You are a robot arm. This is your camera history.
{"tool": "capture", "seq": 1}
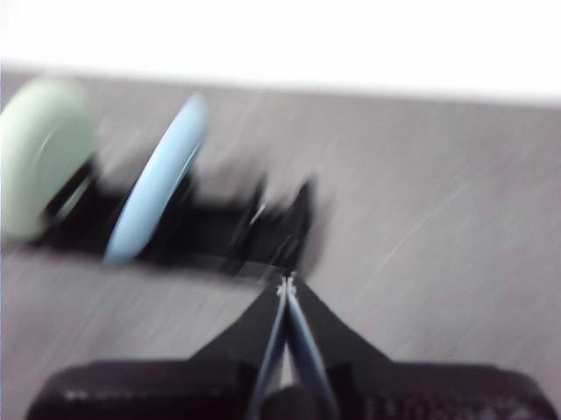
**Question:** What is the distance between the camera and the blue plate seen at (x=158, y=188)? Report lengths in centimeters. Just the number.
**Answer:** 37.8

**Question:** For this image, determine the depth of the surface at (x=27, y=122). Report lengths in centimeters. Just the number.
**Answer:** 40.8

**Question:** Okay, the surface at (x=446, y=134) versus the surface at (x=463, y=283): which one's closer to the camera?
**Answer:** surface at (x=463, y=283)

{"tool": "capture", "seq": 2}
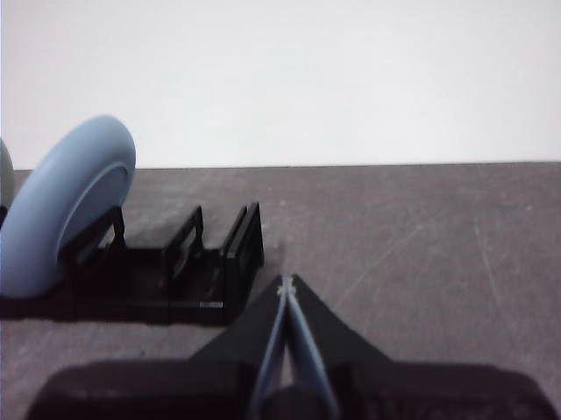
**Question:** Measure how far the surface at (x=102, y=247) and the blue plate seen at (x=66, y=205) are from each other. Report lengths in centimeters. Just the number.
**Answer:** 17.8

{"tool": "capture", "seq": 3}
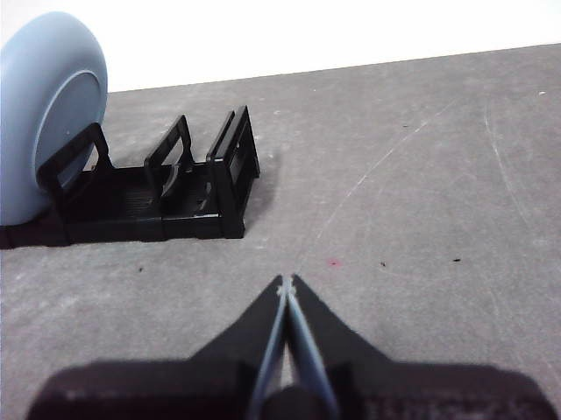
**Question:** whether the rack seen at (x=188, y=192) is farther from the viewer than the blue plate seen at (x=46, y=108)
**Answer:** yes

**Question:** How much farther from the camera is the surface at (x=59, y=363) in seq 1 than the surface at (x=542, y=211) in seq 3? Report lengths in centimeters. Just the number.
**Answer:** 8.3

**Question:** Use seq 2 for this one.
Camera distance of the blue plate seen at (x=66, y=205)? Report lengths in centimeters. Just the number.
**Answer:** 32.8

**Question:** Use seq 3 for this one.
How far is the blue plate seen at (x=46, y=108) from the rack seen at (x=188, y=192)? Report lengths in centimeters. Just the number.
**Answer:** 14.6

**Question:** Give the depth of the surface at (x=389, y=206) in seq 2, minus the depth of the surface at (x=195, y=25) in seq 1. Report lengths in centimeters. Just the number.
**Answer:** -19.4

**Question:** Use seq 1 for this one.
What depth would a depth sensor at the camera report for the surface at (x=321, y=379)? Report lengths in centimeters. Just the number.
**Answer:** 7.8

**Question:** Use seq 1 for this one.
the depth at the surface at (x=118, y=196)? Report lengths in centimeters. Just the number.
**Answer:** 57.2

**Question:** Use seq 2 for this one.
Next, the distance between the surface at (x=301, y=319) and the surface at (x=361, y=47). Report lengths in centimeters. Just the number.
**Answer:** 72.5

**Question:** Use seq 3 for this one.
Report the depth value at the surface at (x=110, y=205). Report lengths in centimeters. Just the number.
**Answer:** 40.5

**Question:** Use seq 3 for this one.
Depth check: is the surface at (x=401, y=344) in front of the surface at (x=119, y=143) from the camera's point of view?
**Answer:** yes

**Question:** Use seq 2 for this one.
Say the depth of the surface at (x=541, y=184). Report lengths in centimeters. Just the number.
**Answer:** 65.6

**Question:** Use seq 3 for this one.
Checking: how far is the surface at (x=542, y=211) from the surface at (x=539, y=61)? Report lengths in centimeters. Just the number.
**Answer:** 43.0

